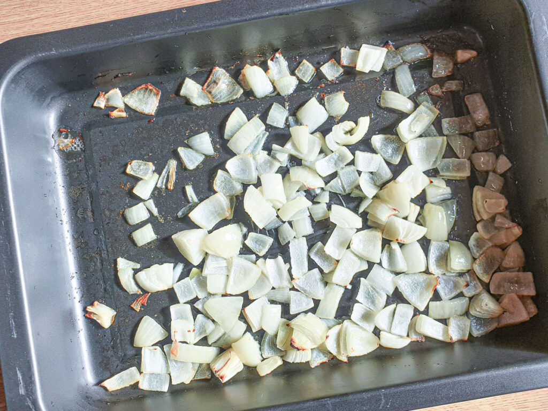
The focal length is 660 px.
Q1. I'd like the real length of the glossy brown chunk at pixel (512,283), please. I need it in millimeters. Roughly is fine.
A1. 30

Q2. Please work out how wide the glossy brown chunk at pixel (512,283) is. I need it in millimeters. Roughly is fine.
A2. 14

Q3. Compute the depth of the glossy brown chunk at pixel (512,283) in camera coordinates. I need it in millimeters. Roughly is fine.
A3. 448

